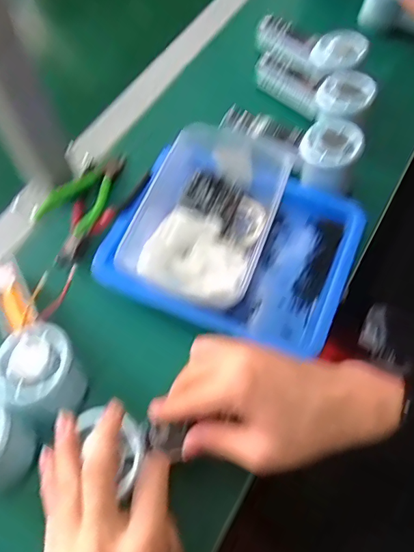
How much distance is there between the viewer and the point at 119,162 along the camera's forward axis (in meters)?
0.508

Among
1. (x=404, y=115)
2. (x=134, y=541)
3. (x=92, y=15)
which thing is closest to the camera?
(x=134, y=541)

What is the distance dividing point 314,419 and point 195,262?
181mm

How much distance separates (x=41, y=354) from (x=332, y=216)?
29.8 centimetres

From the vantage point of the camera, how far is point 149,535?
272 millimetres

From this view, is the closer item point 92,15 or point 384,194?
point 384,194

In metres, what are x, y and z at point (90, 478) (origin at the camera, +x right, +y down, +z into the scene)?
(-0.068, 0.118, 0.281)

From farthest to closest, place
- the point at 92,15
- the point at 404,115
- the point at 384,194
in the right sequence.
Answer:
the point at 92,15, the point at 384,194, the point at 404,115

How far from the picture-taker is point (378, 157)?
0.611 m

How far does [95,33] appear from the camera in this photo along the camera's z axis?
1363 millimetres

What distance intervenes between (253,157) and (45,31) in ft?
3.789

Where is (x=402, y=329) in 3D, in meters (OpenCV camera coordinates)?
(0.327, 0.089, 0.791)

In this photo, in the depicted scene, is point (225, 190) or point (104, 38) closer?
point (225, 190)

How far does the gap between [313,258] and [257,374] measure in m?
0.187

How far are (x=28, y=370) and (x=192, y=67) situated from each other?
0.660 metres

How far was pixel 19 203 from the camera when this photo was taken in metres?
0.496

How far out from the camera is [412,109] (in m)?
0.536

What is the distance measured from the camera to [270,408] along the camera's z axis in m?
0.304

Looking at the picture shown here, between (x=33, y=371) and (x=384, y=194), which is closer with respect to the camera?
(x=33, y=371)

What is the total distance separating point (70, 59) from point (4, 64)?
3.920ft

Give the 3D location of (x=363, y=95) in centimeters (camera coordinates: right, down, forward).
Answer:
(16.7, -19.1, 49.3)

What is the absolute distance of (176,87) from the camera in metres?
0.864

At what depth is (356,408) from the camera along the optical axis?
315mm
